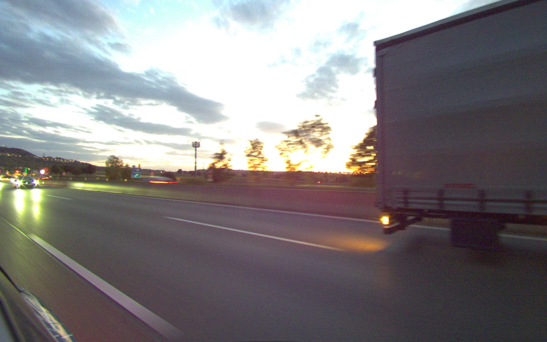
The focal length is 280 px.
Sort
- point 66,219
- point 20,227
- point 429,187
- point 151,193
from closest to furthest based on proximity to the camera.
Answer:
point 429,187
point 20,227
point 66,219
point 151,193

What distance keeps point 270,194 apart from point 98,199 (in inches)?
496

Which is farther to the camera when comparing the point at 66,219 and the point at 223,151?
the point at 223,151

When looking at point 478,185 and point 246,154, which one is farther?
point 246,154

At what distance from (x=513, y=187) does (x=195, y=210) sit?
1060 centimetres

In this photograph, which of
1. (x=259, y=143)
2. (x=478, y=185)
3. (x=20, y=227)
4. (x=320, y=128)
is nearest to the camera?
(x=478, y=185)

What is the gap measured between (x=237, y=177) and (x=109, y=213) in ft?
132

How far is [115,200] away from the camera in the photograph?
1737cm

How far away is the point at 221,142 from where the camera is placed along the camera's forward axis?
50.9m

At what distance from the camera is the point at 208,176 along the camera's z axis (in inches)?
2060

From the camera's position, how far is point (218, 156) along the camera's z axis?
50326 millimetres

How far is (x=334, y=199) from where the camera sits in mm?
10342

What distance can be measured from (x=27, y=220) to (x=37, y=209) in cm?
415

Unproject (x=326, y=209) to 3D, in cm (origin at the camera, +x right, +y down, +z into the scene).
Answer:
(209, 142, 1043)

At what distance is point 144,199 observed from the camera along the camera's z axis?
1842cm

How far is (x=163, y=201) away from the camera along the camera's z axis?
1646cm

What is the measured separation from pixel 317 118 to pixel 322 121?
1773mm

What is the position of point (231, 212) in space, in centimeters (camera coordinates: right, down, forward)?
(-149, 164, 1131)

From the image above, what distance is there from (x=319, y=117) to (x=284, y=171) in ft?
28.8

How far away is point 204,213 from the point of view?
37.0 feet

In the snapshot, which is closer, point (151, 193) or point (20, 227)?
point (20, 227)

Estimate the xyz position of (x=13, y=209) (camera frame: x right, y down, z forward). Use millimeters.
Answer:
(-11600, 1754, 12871)

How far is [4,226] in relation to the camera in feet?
28.0
